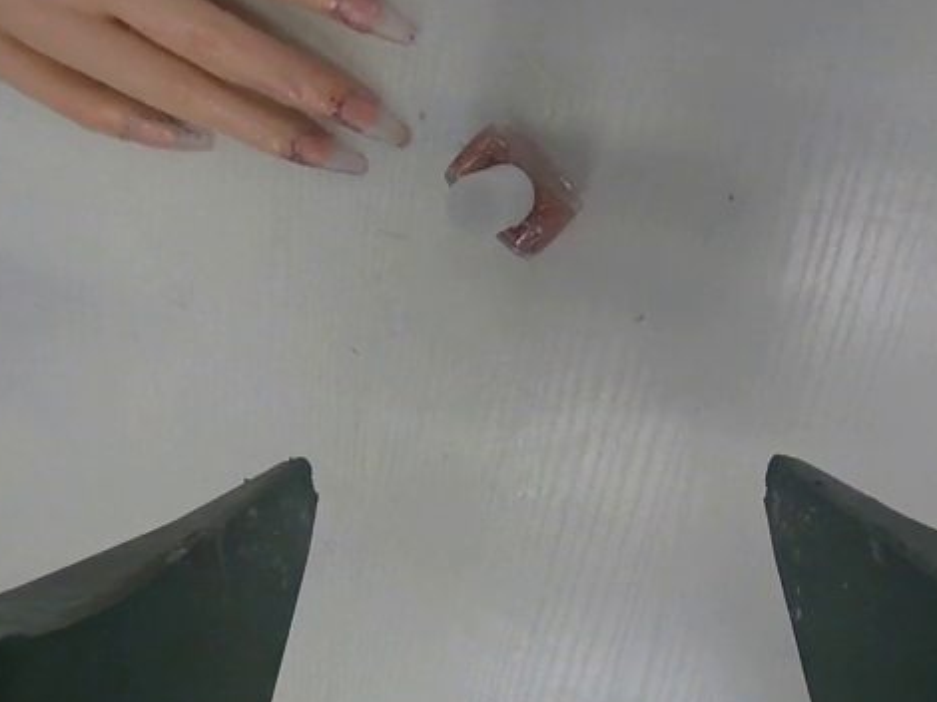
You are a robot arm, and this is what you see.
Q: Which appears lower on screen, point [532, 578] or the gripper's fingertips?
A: Point [532, 578]
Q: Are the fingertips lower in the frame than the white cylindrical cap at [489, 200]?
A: Yes
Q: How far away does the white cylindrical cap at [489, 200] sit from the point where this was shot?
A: About 20.8 cm
